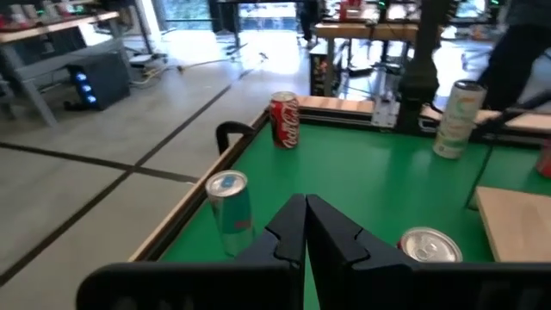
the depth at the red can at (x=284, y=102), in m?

It's about 0.676 m away.

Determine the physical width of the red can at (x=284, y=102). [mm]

About 69 mm across.

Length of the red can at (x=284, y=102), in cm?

14.3 cm.

